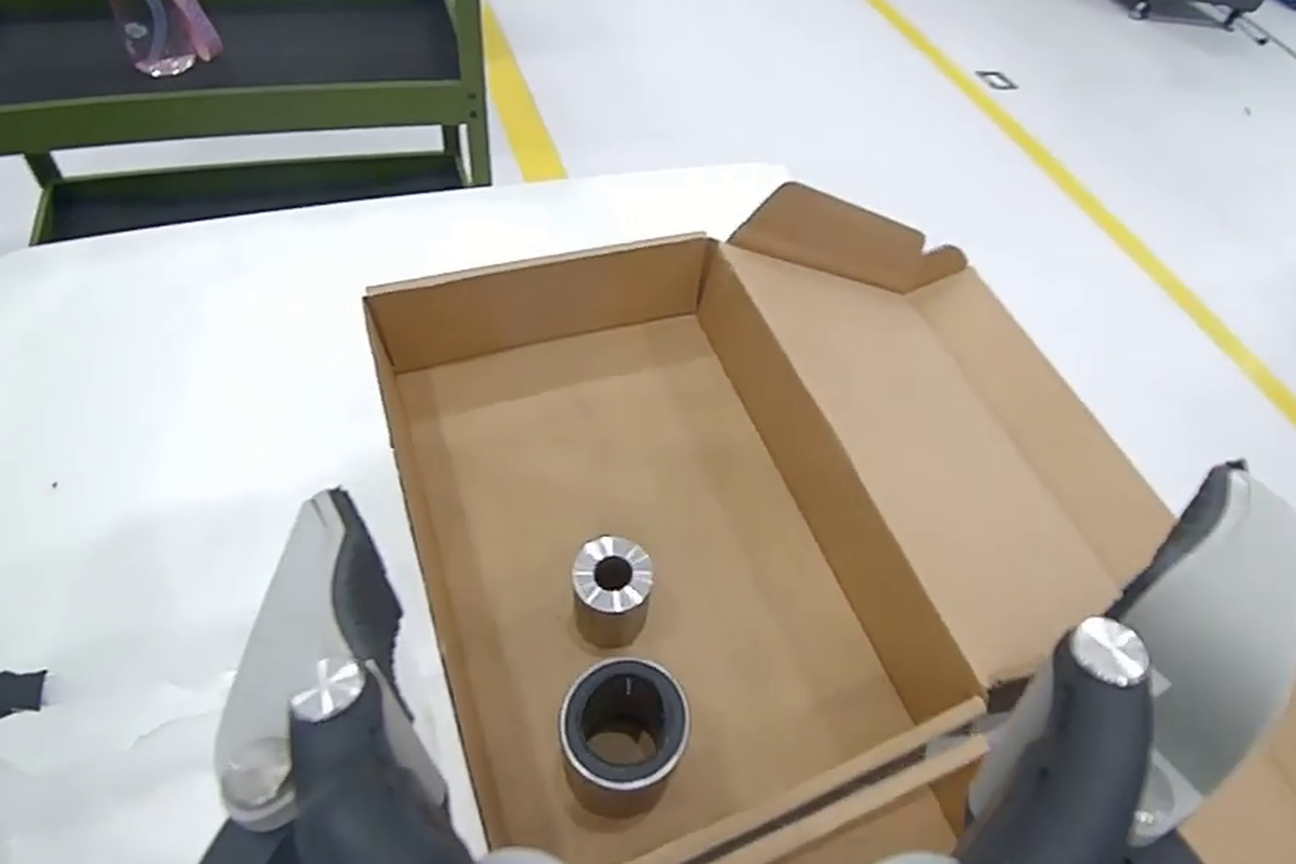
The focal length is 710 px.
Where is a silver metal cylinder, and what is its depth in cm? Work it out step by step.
Pixel: (614, 577)
Endpoints: (572, 591), (652, 591)
Span in the image = 652 - 572 = 80 px
True span ~ 3.7 cm
Distance = focal length * true span / span in the image = 710 * 3.7 / 80 = 32.8 cm
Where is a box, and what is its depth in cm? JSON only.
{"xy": [875, 506], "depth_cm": 35.4}
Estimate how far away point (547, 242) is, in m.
0.516
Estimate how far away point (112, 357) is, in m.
0.404
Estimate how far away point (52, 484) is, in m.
0.356
